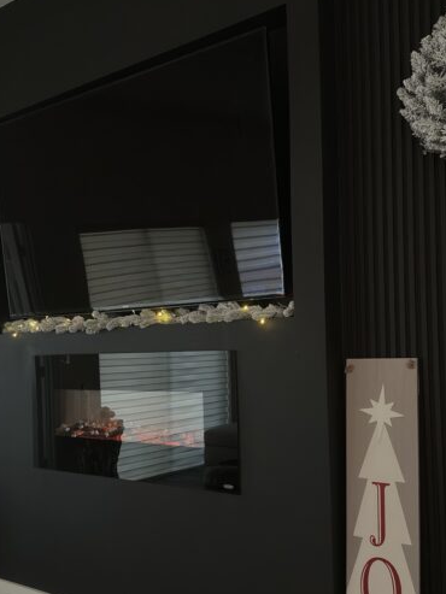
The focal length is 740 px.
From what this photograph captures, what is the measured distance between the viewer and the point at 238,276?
271cm

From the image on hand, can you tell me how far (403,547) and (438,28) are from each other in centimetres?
162

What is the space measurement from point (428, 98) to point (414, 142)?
196mm

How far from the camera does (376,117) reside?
2.50 metres

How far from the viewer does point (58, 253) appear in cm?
342

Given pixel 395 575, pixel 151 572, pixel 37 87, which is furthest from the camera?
pixel 37 87

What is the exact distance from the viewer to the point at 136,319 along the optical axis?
3.09m

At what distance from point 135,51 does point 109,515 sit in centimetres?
198

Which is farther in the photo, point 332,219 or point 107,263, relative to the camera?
point 107,263

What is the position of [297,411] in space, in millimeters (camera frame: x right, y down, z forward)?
(256, 395, 2530)

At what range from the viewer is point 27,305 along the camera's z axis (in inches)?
142

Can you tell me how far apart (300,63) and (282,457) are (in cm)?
137

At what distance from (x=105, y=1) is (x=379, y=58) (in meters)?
1.42

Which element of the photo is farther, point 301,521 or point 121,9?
point 121,9

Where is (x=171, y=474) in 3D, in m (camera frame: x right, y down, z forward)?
(-0.21, 0.71, 2.93)

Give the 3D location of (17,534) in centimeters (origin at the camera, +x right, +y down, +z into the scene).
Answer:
(-101, 117, 360)

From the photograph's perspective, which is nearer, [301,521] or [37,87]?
[301,521]

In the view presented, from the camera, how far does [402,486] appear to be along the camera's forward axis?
233 centimetres

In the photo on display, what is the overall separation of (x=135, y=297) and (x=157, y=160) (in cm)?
56

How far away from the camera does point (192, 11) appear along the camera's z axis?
295 centimetres

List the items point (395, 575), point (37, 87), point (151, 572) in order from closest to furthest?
1. point (395, 575)
2. point (151, 572)
3. point (37, 87)

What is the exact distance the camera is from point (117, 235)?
3.15 metres

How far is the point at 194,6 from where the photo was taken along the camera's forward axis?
2.95m
